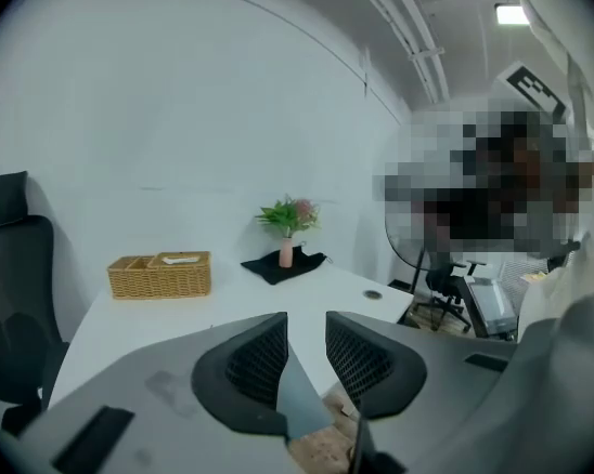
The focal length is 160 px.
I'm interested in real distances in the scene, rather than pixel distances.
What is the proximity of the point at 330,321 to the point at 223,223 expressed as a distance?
616 mm

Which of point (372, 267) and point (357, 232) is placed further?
point (372, 267)

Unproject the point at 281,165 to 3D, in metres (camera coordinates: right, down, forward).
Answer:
(-0.075, -0.335, 0.721)

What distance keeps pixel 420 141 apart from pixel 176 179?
2.559 m

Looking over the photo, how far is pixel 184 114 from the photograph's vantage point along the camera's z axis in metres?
0.433

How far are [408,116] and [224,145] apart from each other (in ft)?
7.890

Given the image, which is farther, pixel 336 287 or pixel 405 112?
pixel 405 112

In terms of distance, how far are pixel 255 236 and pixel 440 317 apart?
6.399ft

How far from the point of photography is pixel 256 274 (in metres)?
0.605

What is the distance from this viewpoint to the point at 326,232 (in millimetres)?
1000

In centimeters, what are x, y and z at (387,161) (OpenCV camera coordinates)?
(85.7, -71.8, 134.7)

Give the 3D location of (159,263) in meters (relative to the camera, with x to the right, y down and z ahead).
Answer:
(-0.374, 0.074, 0.373)

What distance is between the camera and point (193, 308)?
0.359 m

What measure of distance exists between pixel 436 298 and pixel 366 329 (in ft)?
7.028

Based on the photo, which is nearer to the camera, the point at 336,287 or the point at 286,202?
the point at 336,287

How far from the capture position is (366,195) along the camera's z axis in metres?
1.225

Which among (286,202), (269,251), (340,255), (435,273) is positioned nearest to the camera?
(286,202)

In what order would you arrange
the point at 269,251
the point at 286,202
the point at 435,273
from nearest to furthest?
the point at 286,202 < the point at 269,251 < the point at 435,273

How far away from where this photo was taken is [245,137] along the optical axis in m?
0.594

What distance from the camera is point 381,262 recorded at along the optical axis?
1660 mm

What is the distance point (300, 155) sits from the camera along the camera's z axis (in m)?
0.774

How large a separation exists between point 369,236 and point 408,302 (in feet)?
3.256

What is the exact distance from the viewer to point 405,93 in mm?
1548
